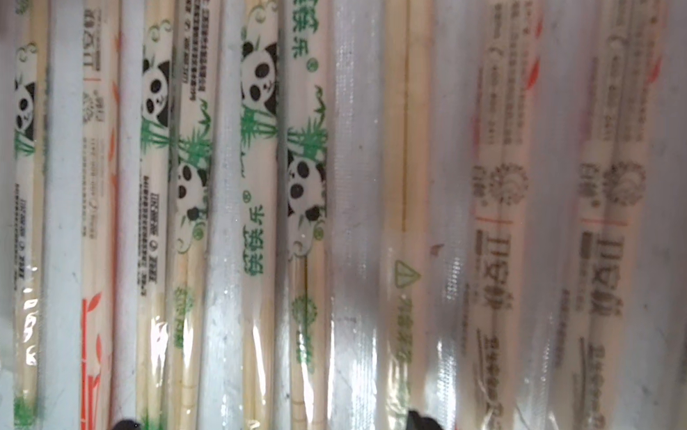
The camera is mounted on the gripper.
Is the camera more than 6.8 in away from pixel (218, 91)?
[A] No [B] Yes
[A] No

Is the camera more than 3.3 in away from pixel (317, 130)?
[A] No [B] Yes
[B] Yes

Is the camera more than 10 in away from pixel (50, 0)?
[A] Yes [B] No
[B] No

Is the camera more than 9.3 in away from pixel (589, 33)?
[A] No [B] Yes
[A] No

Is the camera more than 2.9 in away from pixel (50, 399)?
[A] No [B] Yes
[B] Yes

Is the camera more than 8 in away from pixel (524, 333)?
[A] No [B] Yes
[A] No

